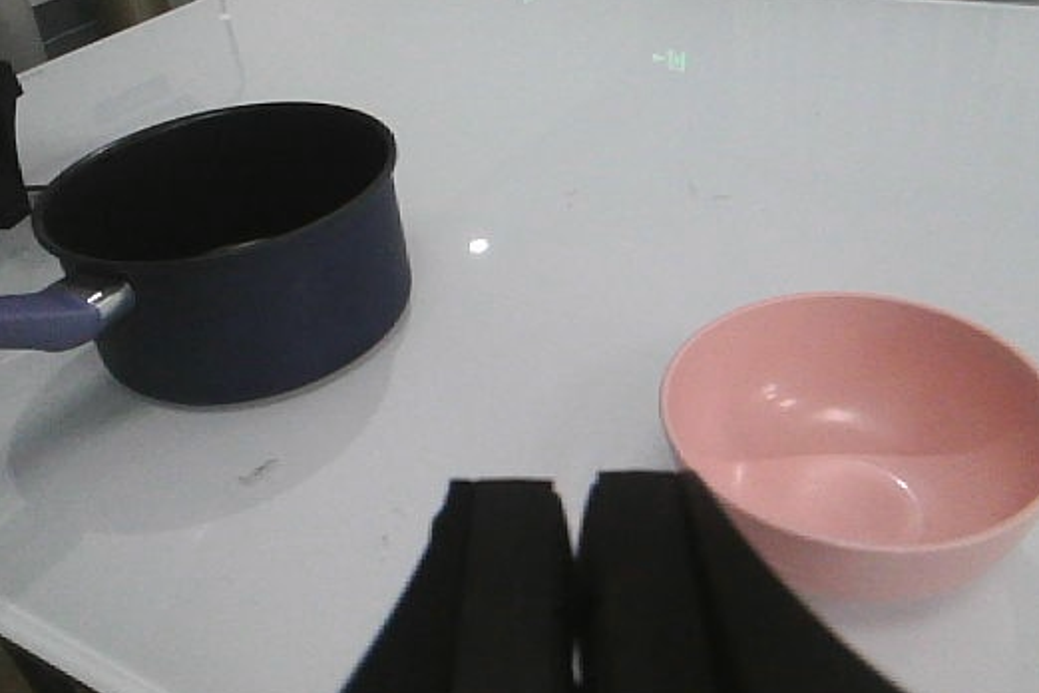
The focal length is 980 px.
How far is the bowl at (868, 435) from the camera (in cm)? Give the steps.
True size ~ 13.0 cm
Edge pixels: (743, 307), (997, 561)
Size in the image = sqrt((997 - 743)**2 + (561 - 307)**2) = 359 px
Distance = focal length * true size / size in the image = 980 * 13.0 / 359 = 35.5 cm
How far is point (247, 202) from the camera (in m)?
0.57
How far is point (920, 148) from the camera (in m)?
0.64
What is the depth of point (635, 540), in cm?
9.9
